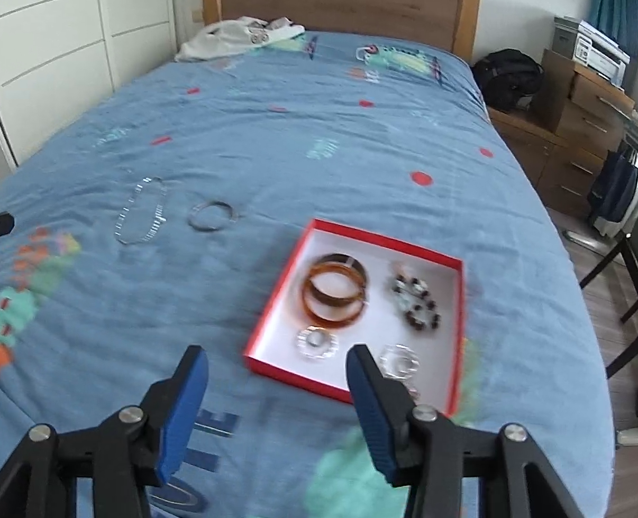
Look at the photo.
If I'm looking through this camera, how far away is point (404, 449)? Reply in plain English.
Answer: The estimated depth of point (404, 449) from the camera is 6.7 centimeters.
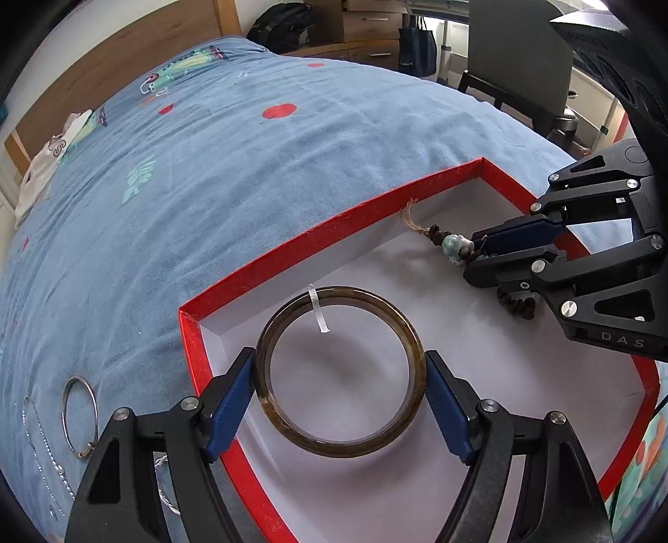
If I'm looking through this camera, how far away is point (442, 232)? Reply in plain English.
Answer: The estimated depth of point (442, 232) from the camera is 13.3 centimeters.
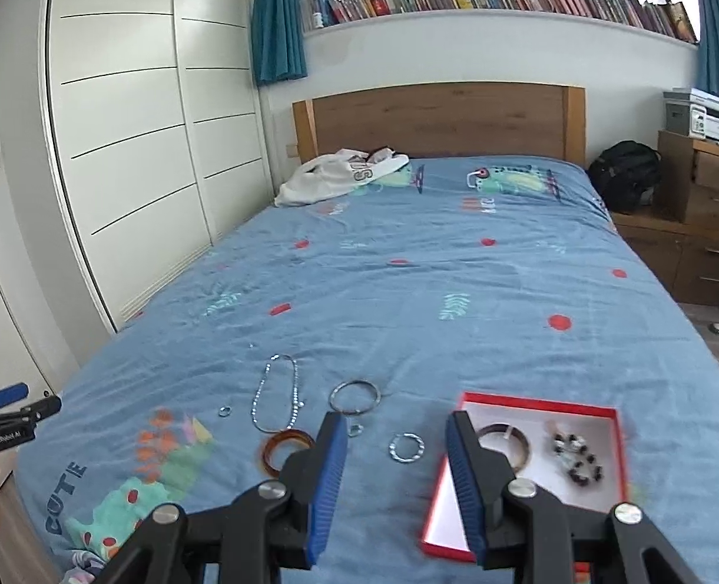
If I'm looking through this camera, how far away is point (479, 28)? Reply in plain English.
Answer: The estimated depth of point (479, 28) from the camera is 138.0 centimeters.
